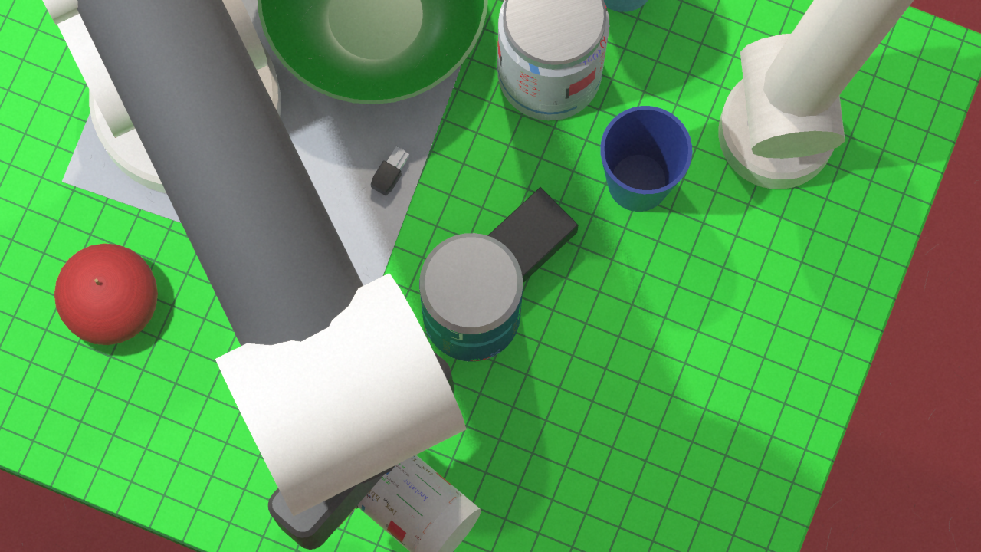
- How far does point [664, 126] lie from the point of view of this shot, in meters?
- about 1.70 m
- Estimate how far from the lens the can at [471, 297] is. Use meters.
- about 1.63 m
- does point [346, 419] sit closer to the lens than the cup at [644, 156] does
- yes
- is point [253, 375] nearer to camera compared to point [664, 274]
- yes
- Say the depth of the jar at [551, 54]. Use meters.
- about 1.65 m
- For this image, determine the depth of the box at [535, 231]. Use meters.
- about 1.73 m
